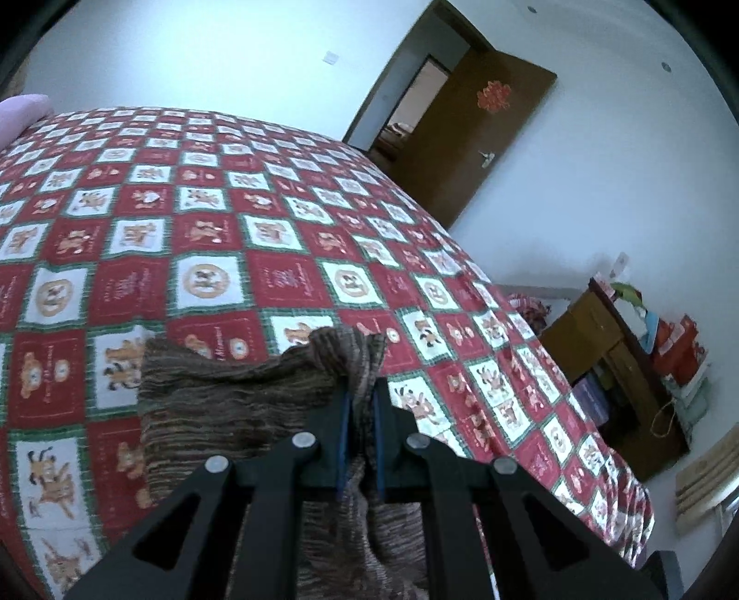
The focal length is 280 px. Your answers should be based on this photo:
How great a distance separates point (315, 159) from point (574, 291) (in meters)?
1.803

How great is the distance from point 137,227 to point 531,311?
5.944 feet

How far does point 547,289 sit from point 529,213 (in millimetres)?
568

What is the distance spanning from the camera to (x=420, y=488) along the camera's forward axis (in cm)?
6.4

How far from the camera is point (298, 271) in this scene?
0.345 m

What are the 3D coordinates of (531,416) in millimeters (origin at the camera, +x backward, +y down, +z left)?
(-372, 164, -273)

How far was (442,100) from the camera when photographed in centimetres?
200.3

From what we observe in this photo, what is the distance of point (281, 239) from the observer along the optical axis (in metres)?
0.371

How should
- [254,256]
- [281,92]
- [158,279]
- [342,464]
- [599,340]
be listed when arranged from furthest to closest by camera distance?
[281,92], [599,340], [254,256], [158,279], [342,464]

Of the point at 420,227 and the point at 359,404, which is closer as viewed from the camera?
the point at 359,404

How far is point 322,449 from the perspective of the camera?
0.079 m

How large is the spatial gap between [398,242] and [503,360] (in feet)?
1.022

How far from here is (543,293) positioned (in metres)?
1.667

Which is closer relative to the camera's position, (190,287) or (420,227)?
(190,287)

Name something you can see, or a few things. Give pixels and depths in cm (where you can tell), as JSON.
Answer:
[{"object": "wooden desk", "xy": [614, 369]}, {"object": "open brown door", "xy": [481, 134], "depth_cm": 180.6}, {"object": "brown striped knit garment", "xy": [222, 406]}, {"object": "pink pillow", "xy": [19, 116]}]

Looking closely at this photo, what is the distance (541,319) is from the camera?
1.523m

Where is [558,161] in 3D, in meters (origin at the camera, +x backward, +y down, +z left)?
(-1.449, -1.100, -1.423)

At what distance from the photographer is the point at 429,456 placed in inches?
2.79
